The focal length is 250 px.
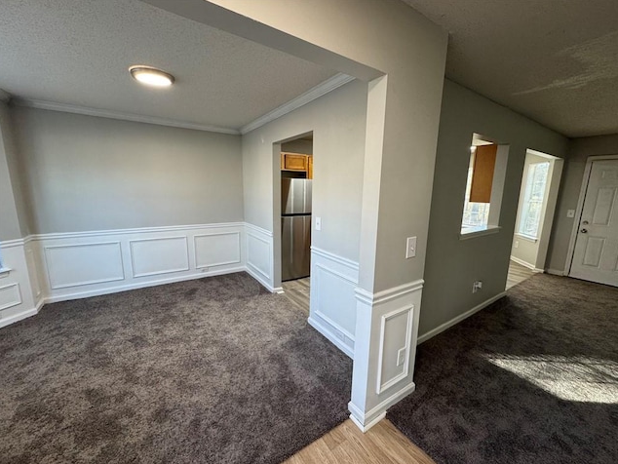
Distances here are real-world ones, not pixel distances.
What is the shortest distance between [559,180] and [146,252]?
6883mm

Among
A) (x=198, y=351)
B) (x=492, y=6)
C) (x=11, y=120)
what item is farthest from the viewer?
(x=11, y=120)

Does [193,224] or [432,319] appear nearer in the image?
[432,319]

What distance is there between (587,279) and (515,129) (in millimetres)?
3373

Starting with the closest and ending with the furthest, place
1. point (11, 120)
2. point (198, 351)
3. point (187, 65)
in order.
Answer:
point (187, 65)
point (198, 351)
point (11, 120)

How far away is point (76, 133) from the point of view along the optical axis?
10.2 ft

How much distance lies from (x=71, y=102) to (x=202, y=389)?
3440 mm

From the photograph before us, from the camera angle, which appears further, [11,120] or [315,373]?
[11,120]

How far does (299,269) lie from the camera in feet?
13.8

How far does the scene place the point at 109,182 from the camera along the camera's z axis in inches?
133

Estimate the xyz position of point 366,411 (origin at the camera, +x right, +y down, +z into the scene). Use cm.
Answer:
(37, 115, 161)

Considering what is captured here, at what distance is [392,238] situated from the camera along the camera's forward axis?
1.49m

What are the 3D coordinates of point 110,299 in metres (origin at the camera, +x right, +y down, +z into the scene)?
(-2.63, 0.90, 3.33)

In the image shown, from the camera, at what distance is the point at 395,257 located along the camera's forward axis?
60.7 inches

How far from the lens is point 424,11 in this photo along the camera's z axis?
1.32 m

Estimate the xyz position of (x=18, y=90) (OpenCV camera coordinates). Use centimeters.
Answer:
(-290, -142, 250)

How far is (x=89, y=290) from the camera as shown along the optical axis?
135 inches

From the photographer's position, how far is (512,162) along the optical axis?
3003 mm

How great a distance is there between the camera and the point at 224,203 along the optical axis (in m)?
4.24

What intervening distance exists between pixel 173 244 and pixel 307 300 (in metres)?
2.27

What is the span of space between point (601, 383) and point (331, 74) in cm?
332

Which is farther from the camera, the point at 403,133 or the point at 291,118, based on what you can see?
the point at 291,118

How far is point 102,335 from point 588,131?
22.2 ft
